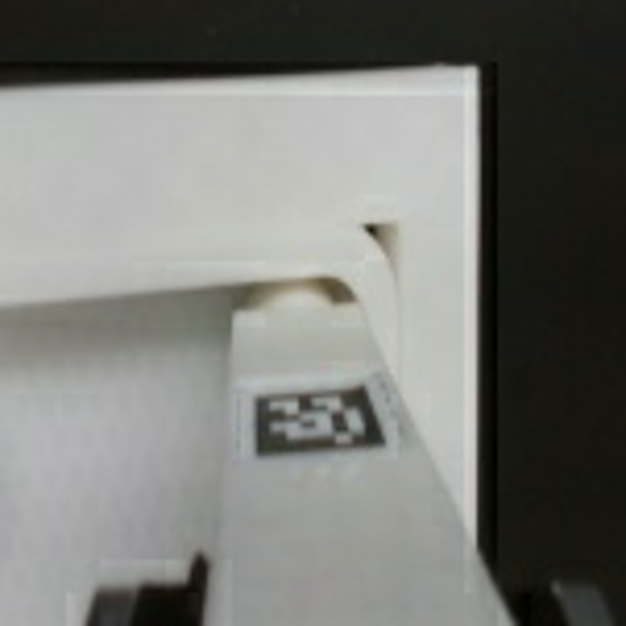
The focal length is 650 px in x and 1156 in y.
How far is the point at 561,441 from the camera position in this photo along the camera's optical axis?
20.8cm

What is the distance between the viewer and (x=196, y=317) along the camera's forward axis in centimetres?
18.6

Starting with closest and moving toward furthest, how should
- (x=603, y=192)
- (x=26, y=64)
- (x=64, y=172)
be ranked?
(x=64, y=172) → (x=26, y=64) → (x=603, y=192)

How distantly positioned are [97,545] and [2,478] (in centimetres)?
2.8

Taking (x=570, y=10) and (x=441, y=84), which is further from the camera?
(x=570, y=10)

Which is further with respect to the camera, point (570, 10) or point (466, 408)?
point (570, 10)

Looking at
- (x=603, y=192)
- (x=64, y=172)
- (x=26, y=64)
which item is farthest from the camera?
(x=603, y=192)

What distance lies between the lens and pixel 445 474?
0.569 ft

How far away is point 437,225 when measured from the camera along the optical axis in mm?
165

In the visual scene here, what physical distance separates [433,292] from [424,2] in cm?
5.1

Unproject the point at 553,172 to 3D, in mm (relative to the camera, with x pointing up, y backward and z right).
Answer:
(24, -197, 72)

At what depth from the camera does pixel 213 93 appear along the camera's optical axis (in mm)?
155

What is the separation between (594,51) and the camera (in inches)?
7.66

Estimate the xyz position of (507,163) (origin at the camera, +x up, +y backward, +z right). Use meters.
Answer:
(0.025, -0.195, 0.058)

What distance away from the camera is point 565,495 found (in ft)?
0.689

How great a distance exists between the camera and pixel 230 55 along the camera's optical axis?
18.1cm

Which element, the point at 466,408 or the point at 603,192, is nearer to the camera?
the point at 466,408

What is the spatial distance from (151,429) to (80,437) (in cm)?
2.0

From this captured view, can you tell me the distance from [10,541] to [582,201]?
0.581 ft

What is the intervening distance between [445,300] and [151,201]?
75 mm

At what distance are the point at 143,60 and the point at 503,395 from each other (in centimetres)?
12.1

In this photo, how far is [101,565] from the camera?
19.1 cm

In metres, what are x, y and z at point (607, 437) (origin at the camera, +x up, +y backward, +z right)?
(-0.022, -0.210, 0.093)
